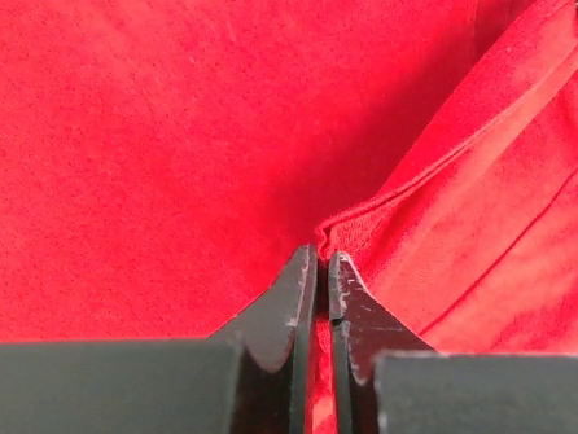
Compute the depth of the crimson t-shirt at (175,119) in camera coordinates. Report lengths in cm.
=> The crimson t-shirt at (175,119) sits about 22 cm away.
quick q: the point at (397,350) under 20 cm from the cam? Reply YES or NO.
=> YES.
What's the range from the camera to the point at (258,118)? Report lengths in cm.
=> Around 23 cm.
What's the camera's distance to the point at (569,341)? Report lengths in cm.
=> Around 26 cm.
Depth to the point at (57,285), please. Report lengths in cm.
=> Estimated at 21 cm.
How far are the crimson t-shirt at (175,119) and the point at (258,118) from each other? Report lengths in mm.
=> About 36 mm, straight-line.
